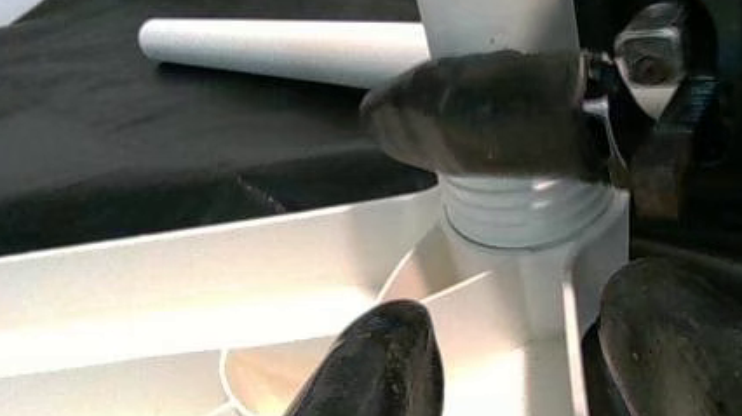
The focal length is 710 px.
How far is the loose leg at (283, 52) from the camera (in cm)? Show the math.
Real span ≈ 2.9 cm
Opposite edges: (283, 78), (284, 20)
Apparent span = sqrt((284 - 283)^2 + (78 - 20)^2) = 58 px
Depth = focal length * real span / apparent span = 710 * 2.9 / 58 = 35.5 cm
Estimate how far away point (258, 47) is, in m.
0.365
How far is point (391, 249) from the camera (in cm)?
21.1
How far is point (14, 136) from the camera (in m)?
0.355
